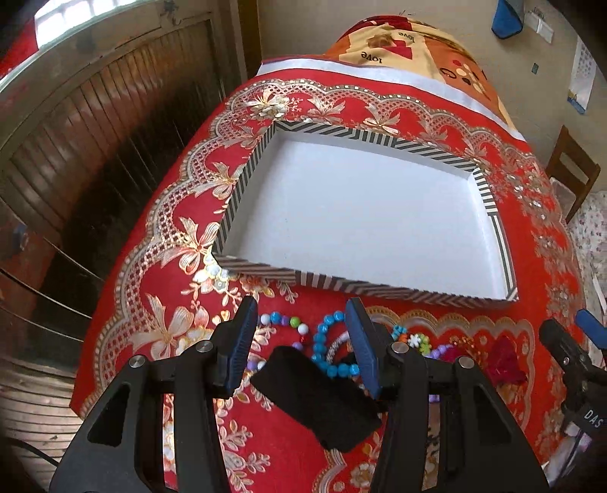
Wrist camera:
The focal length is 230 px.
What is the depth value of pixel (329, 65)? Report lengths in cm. The camera is 39.2 cm from pixel (329, 65).
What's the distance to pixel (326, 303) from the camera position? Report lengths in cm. Roughly 21.7 cm.
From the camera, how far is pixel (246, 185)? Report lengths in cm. 25.7 cm from the camera.
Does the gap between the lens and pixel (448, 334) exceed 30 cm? No.
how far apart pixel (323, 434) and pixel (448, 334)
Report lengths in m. Close to 0.158 m.
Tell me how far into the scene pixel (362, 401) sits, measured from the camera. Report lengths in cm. 15.1 cm from the camera.
